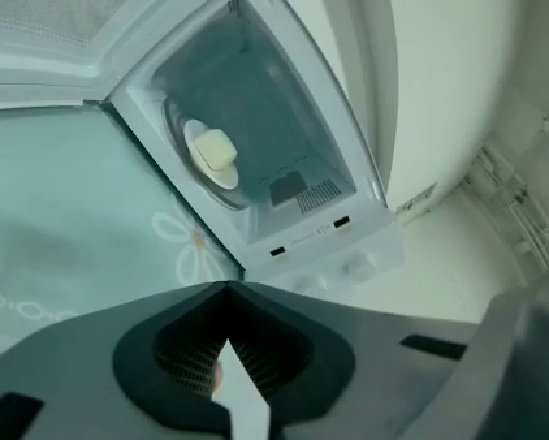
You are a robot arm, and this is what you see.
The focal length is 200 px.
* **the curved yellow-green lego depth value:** not visible
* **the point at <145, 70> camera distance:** 16cm
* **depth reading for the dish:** 26cm
